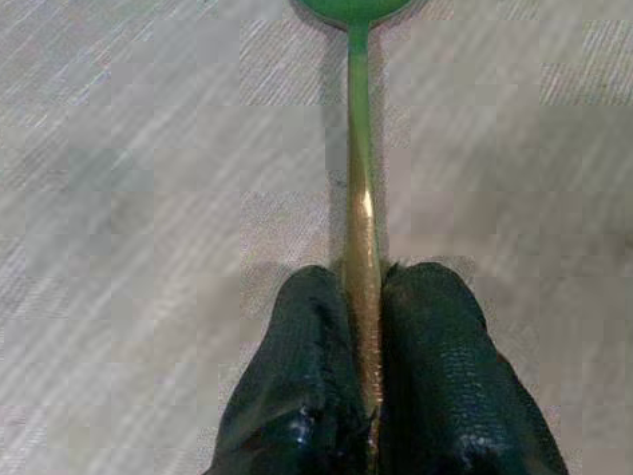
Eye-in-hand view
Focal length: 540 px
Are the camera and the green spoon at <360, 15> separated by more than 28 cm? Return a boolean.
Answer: false
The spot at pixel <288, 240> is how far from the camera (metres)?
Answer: 0.110 m
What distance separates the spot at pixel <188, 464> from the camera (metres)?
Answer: 0.095 m
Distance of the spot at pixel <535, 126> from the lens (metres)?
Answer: 0.116 m
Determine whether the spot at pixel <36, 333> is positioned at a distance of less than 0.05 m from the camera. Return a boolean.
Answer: false
